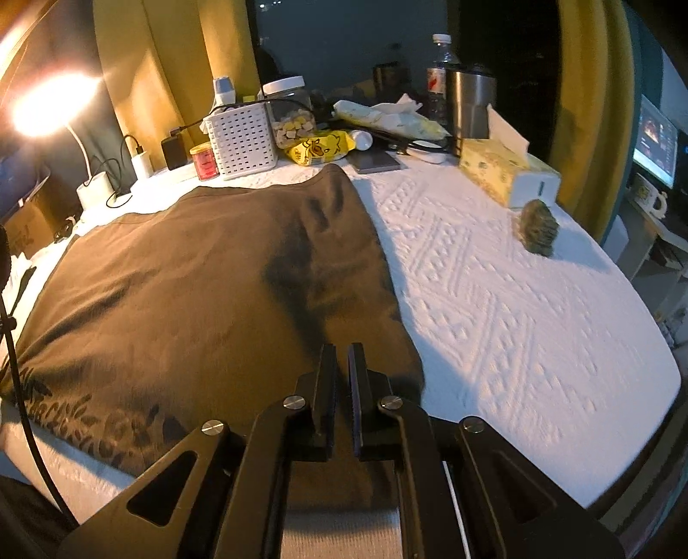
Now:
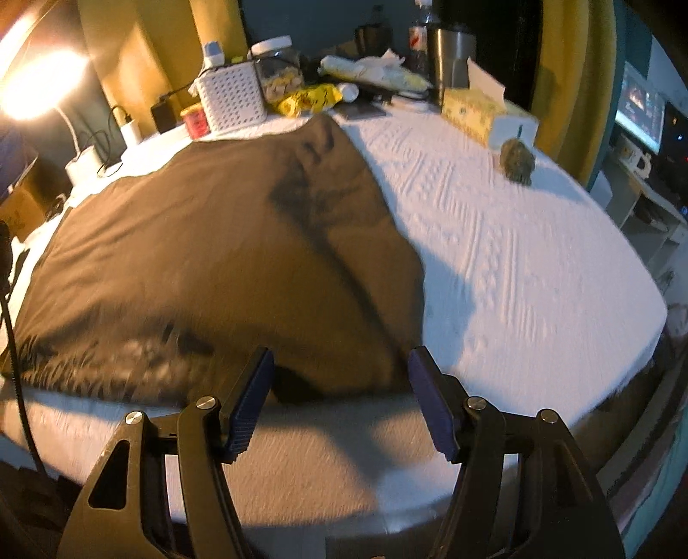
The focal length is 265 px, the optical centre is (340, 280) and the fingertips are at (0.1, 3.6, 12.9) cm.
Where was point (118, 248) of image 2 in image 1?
[114, 299]
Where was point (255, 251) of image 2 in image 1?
[244, 339]
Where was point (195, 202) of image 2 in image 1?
[191, 263]
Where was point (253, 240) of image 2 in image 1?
[243, 325]
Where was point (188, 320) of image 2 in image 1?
[172, 406]
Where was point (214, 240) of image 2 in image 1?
[205, 315]
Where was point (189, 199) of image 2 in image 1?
[187, 258]
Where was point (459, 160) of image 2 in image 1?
[475, 225]
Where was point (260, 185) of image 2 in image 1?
[258, 252]
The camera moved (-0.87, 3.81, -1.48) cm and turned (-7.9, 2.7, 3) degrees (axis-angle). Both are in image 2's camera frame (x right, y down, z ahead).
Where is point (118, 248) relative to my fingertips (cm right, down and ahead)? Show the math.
Match in image 1: (114, 299)
Lens distortion: too large to triangulate
Depth by eye ≈ 20.4 cm
Right of the camera ≈ -23.3 cm
Down from the camera ≈ -3.3 cm
From the fingertips = (right, down, depth) − fingertips = (-23.3, -3.3, 20.4) − (0.1, 3.6, 12.9) = (-23.4, -6.9, 7.5) cm
Is that point where the fingertips would close? no
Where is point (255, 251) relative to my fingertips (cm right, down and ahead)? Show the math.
Match in image 1: (244, 339)
Lens distortion: too large to triangulate
Depth by eye ≈ 16.6 cm
Right of the camera ≈ -5.5 cm
Down from the camera ≈ -1.9 cm
From the fingertips = (right, down, depth) − fingertips = (-5.5, -1.9, 16.6) − (0.1, 3.6, 12.9) = (-5.6, -5.5, 3.7) cm
Is that point where the fingertips would close? no
